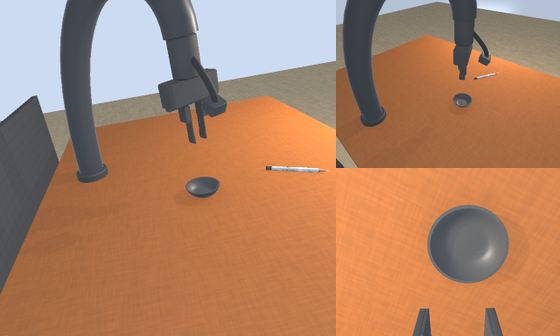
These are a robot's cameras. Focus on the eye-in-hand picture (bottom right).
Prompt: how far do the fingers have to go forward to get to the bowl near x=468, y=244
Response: 5 in

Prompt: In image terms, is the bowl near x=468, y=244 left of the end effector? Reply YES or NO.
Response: NO

